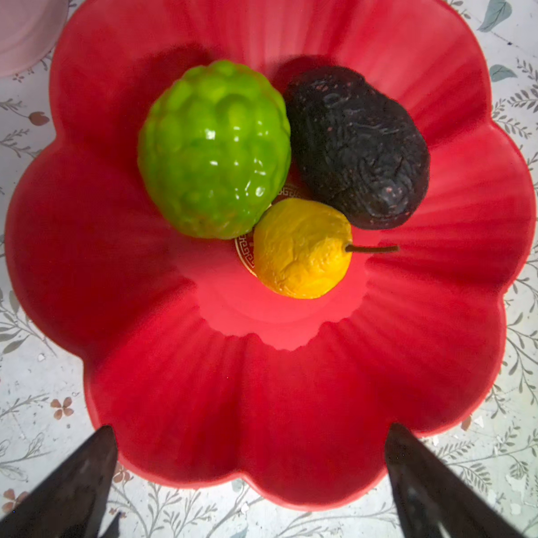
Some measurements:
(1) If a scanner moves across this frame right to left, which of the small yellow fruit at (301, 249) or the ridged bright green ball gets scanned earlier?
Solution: the small yellow fruit
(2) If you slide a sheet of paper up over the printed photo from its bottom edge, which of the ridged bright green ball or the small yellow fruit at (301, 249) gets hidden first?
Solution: the small yellow fruit
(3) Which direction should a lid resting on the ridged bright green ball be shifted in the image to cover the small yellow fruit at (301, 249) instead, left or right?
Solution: right
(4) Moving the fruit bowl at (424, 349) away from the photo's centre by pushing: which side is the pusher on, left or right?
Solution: left
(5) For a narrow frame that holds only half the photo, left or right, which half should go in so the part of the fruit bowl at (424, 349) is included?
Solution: right
